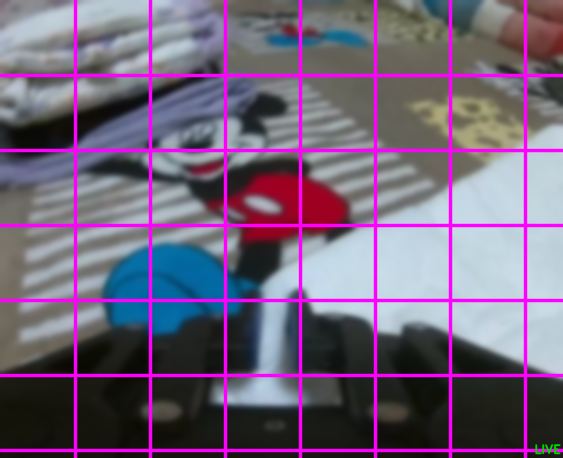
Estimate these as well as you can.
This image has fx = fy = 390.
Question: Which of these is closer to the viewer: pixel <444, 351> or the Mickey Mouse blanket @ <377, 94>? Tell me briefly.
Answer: Pretty sure it's pixel <444, 351>.

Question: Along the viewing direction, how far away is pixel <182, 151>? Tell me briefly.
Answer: It's 30.4 centimetres away.

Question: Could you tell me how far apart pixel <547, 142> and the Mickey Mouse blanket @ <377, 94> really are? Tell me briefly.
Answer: Close to 20.2 centimetres.

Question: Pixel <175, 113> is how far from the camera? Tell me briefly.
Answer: I'd say 33.2 centimetres.

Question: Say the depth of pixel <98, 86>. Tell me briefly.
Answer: I'd say 27.6 centimetres.

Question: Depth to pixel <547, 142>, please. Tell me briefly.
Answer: Depth: 28.4 centimetres.

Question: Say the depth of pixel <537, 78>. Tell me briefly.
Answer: The depth is 54.2 centimetres.

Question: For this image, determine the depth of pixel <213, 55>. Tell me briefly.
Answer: 34.9 centimetres, roughly.

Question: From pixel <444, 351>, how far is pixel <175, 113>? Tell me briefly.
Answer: Around 31.4 centimetres, point to point.

